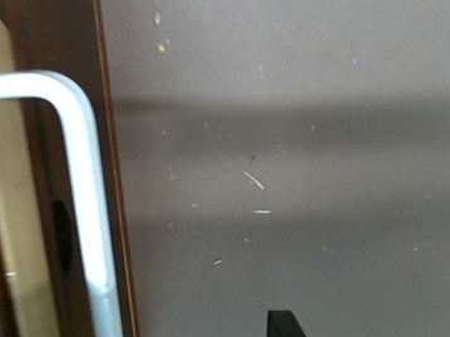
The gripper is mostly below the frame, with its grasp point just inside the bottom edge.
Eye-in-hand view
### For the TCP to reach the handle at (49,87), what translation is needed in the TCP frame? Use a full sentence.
Measured from the fingertips in the gripper frame, the handle at (49,87) lies 0.025 m to the left, 0.082 m up and 0.004 m forward.

